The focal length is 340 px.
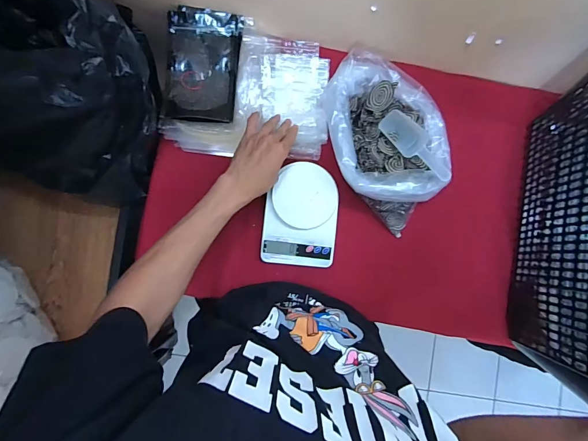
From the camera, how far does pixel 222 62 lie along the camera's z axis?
61.9 centimetres

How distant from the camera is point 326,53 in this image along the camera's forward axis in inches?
25.46

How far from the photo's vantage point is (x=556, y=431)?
33.3 centimetres

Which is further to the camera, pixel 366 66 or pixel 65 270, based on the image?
pixel 65 270

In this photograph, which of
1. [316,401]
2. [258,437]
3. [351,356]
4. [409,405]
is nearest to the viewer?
[258,437]

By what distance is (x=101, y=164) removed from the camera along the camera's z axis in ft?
2.093

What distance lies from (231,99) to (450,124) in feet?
1.595

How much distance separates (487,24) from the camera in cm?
56.5

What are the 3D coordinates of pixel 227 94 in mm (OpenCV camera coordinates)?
(-119, -228, 621)

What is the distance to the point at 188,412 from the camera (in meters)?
0.264

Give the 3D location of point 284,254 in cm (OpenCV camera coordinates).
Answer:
(-1.6, 6.0, 62.2)

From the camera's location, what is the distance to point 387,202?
0.605m

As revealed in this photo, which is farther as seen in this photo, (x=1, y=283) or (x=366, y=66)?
(x=1, y=283)

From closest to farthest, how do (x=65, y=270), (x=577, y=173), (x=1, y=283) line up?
1. (x=577, y=173)
2. (x=1, y=283)
3. (x=65, y=270)

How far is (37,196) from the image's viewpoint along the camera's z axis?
81.9 centimetres

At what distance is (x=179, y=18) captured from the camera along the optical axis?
61.1cm

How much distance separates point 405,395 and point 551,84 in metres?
0.657

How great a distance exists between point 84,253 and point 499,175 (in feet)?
3.073

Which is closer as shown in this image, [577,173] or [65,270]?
[577,173]

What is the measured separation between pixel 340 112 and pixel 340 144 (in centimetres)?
5.6

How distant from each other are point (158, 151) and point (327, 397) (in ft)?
1.643

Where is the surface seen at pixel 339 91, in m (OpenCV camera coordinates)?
(0.078, -0.219, 0.581)

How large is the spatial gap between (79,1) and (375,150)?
470 millimetres
